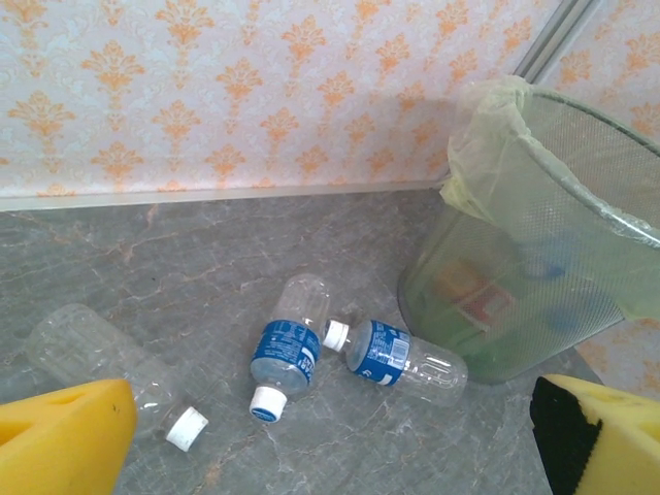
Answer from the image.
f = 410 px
Q: How far am I from the white cap at [191, 423], measured at the fingertips? Answer in centimetres. Just the number.
A: 28.8
Q: How far does the hand need to go straight ahead to be even with the blue label at [384, 363]? Answer in centimetres. Just the number.
A: 26.3
Q: In image terms, is the blue label at [384, 363] left of the end effector? Return a boolean.
A: False
